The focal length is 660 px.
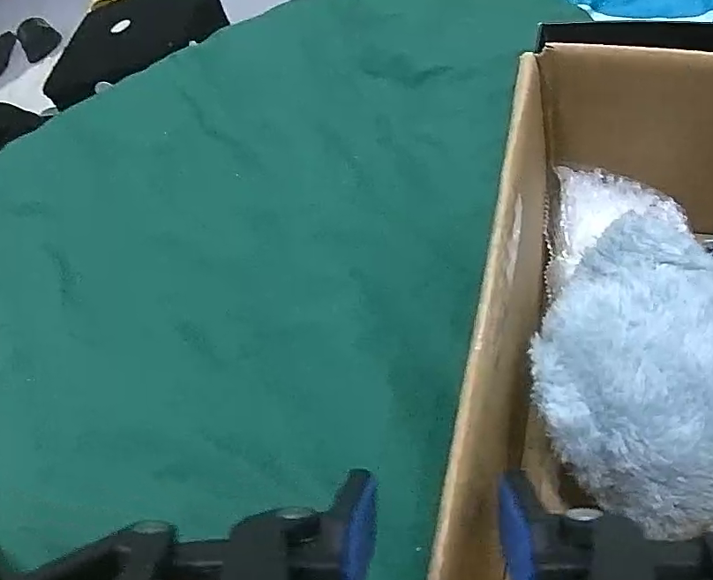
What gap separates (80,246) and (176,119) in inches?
4.40

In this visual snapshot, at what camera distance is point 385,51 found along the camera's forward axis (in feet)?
1.378

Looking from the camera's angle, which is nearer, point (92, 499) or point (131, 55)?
point (92, 499)

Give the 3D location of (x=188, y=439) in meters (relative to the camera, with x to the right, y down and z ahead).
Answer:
(-0.079, 0.068, 0.293)

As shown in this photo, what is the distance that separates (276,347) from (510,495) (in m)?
0.201

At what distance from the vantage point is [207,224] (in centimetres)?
37.0

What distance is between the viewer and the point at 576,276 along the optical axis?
19.0 centimetres

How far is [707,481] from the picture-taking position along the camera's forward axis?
0.145 meters

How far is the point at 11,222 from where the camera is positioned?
436 mm

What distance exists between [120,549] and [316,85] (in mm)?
372

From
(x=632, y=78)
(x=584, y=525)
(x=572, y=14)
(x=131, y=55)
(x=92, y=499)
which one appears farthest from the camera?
(x=131, y=55)

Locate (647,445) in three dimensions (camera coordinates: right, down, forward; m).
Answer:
(0.072, 0.038, 0.148)

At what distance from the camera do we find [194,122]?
431 mm

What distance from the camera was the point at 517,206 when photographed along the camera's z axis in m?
0.190

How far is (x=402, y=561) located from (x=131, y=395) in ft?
0.537

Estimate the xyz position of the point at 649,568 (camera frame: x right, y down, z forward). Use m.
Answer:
(0.038, 0.037, 0.075)

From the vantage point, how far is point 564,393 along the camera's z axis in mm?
164

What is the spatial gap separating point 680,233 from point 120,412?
26.6 centimetres

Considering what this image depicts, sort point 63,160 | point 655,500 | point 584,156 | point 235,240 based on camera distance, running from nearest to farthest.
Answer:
point 655,500
point 584,156
point 235,240
point 63,160

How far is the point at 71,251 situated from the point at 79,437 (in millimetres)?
136

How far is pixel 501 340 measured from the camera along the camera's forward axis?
0.562 feet

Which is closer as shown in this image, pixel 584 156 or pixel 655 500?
pixel 655 500

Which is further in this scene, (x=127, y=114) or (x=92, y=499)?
(x=127, y=114)
